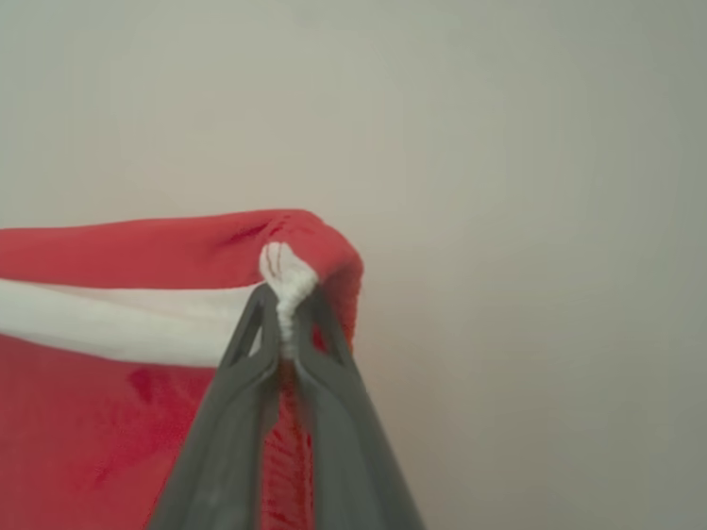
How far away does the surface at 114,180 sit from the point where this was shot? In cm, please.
Roughly 30.5 cm.
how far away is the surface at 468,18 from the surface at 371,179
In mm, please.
Roughly 87 mm in a straight line.
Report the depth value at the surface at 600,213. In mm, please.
Roughly 231 mm from the viewpoint.
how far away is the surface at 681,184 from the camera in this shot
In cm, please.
21.9 cm.
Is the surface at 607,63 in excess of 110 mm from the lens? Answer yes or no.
Yes
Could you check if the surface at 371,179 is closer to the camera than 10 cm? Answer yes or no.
No
